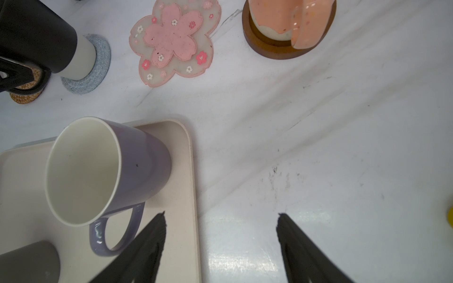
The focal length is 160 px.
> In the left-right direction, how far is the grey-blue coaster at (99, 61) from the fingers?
left 20.0 centimetres
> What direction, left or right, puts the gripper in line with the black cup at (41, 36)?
left
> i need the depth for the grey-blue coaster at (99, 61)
approx. 26.7 centimetres
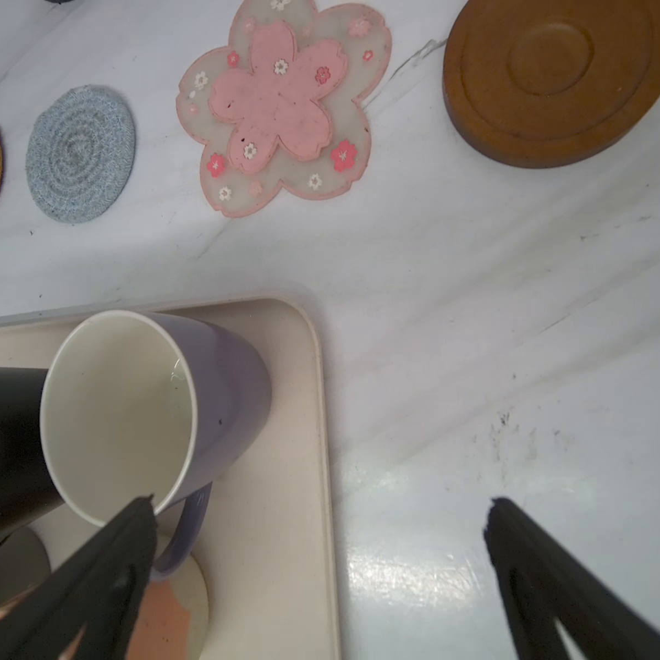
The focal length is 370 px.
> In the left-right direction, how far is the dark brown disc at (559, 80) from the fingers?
right 13.0 centimetres
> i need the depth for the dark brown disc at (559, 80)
approx. 19.5 centimetres
